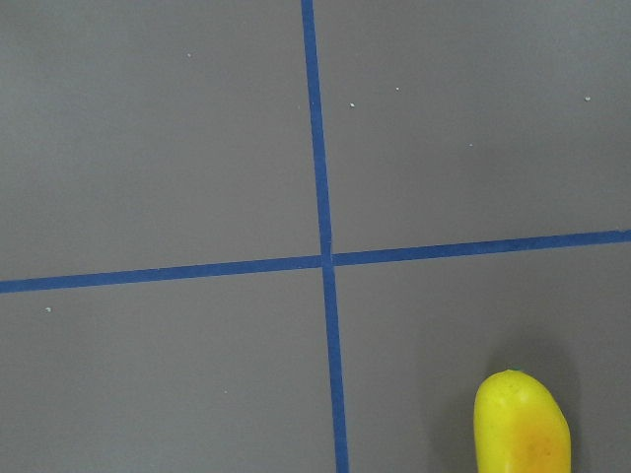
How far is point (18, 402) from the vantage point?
1.202 feet

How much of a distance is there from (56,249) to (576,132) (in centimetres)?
43.0

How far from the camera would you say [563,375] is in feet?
1.156

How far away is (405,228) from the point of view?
36.5 centimetres

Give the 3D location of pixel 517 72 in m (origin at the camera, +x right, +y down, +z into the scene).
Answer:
(0.163, -0.135, 0.371)

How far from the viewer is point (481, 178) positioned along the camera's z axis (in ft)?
1.199

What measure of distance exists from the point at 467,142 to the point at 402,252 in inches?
4.06

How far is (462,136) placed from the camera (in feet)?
1.208

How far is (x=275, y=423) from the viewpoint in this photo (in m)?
0.358

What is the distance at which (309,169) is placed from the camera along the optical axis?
37.1 centimetres

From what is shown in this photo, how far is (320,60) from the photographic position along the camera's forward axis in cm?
37.7

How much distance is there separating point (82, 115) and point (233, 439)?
11.44 inches

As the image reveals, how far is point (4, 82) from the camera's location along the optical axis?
0.386 metres

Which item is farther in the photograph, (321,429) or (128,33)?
(128,33)

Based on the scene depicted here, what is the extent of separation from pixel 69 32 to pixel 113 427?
330 millimetres

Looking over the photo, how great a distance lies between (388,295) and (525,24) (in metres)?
0.248

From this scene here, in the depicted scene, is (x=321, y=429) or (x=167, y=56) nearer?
(x=321, y=429)

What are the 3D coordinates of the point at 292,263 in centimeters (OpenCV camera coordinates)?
(-1.9, 1.9, 36.6)

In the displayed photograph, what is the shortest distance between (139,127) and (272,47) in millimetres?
128

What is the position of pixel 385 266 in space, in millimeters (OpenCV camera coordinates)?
(55, 22, 363)
